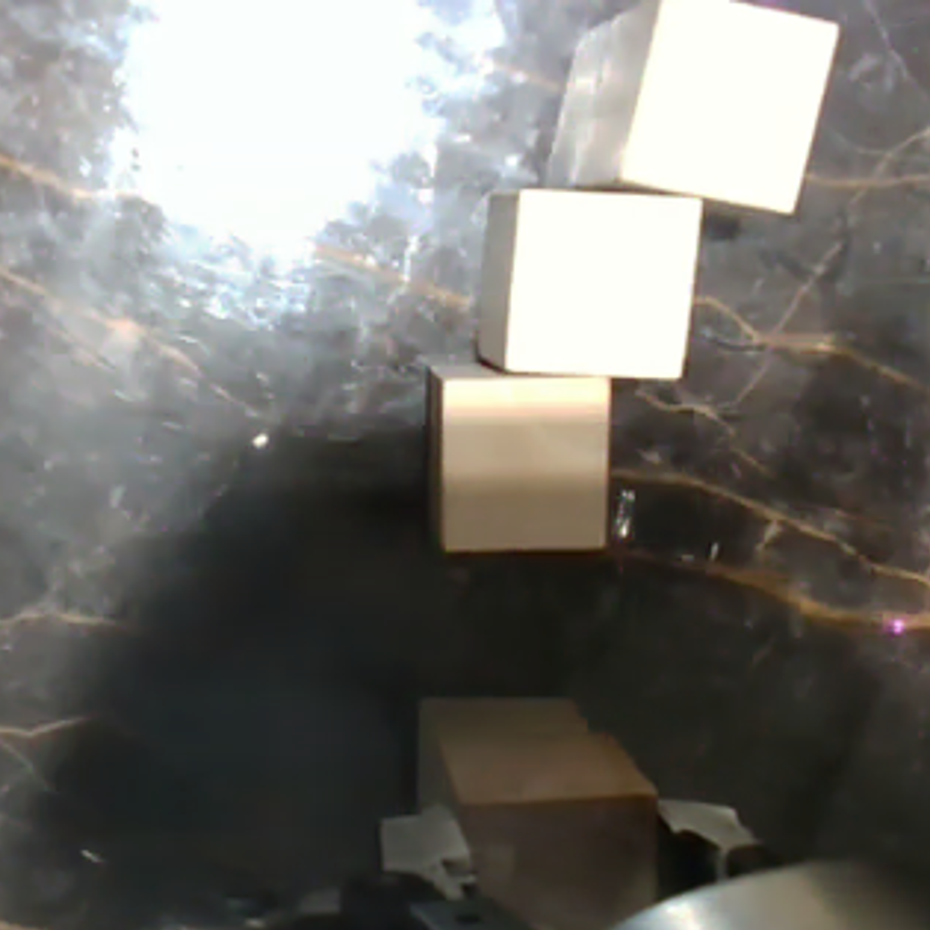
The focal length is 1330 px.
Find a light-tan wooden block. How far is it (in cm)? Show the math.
Location: (518, 426)
Edges: (432, 457), (606, 457)
Apparent span = 606 - 432 = 174 px
True span ≈ 2.9 cm
Distance from the camera = focal length × true span / apparent span = 1330 × 2.9 / 174 = 22.2 cm
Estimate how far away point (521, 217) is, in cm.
21.8
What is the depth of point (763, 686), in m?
0.267
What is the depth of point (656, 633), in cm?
26.4
